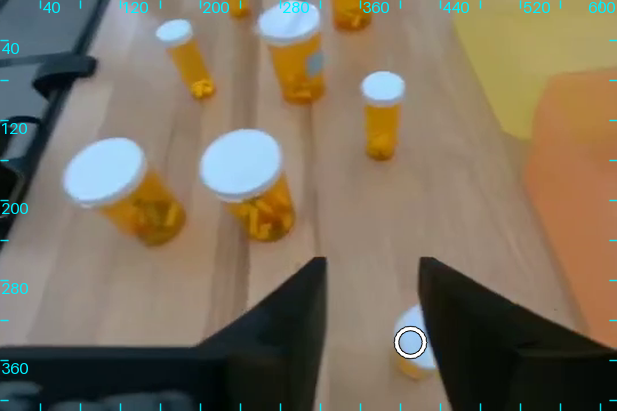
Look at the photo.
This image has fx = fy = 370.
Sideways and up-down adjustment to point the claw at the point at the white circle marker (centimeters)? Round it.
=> right: 2 cm, down: 5 cm
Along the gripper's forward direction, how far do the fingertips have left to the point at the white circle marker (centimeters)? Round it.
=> 3 cm
